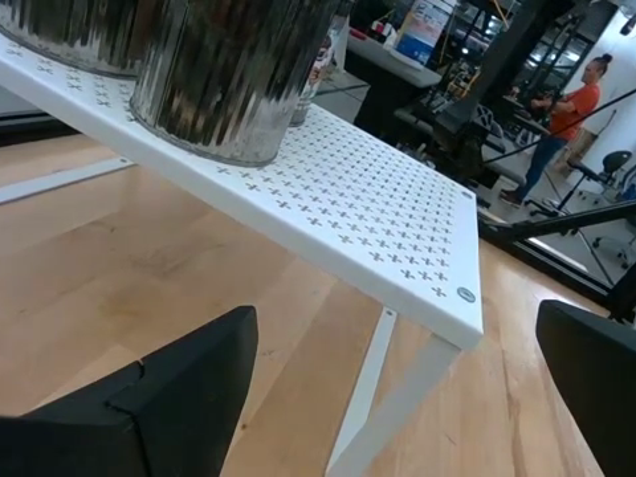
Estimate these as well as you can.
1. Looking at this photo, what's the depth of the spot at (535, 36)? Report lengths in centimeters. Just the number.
58.8
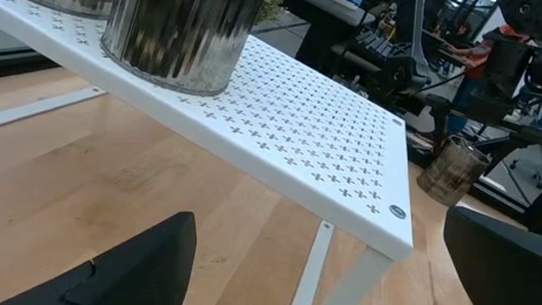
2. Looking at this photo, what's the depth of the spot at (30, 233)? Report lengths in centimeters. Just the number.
26.3
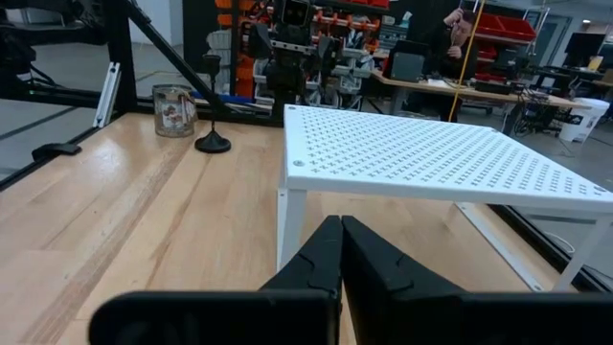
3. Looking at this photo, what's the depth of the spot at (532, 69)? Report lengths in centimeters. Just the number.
405.2
